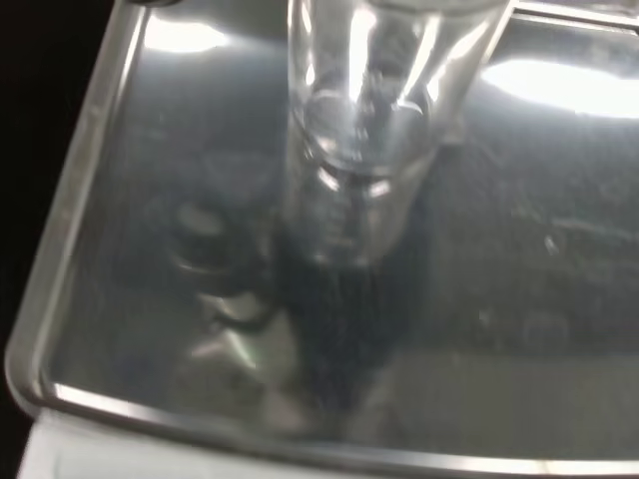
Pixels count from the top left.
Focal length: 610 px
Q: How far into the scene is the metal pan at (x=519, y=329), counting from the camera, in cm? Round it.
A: 17
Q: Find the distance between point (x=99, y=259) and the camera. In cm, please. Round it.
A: 17
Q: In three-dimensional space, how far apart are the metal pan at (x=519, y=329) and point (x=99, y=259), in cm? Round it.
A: 12
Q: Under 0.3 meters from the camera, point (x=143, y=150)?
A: yes
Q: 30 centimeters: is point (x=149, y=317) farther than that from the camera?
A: no
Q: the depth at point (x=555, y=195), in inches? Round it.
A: 7
